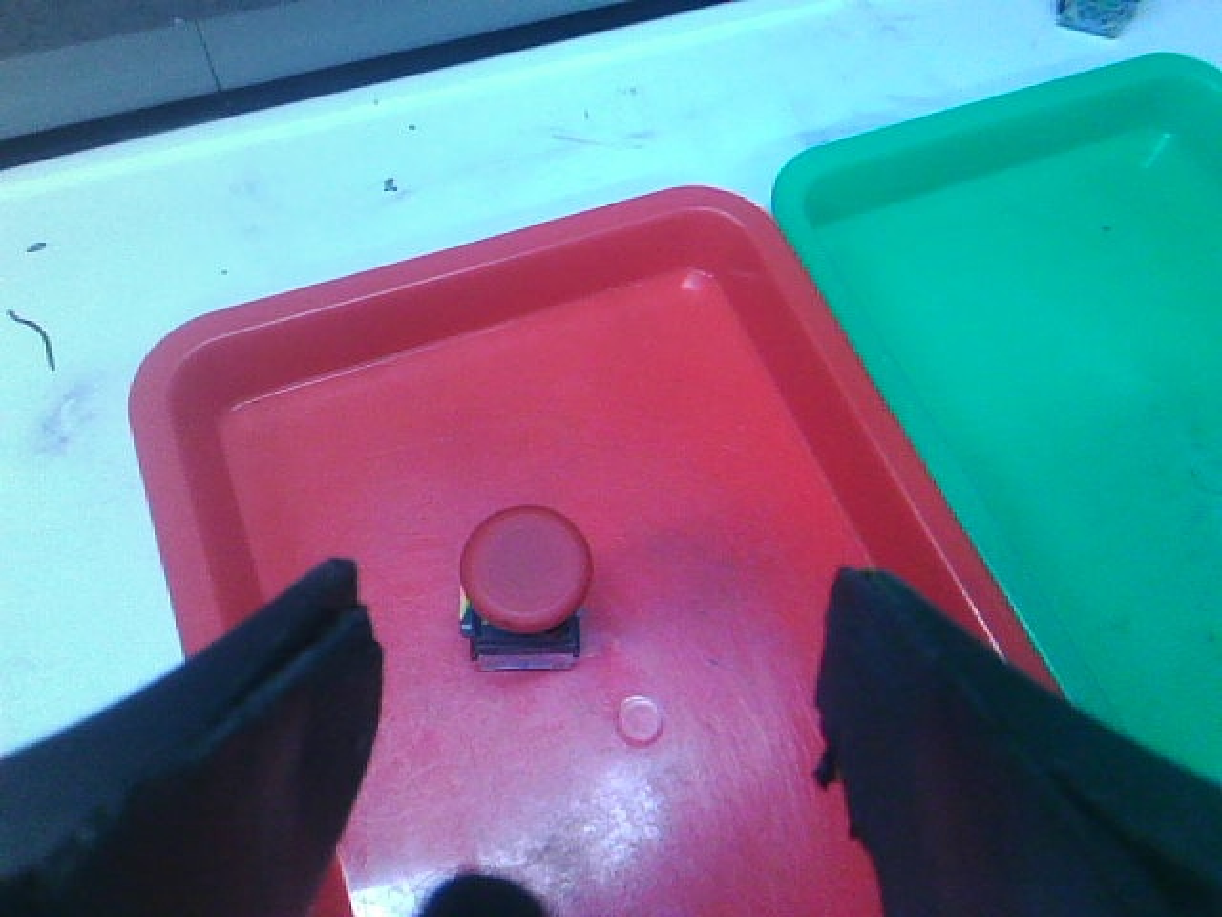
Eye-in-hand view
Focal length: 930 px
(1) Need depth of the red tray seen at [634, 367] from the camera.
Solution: about 39.2 cm
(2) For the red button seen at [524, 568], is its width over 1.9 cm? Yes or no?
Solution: yes
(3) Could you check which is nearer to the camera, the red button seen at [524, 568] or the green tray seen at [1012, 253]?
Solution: the red button
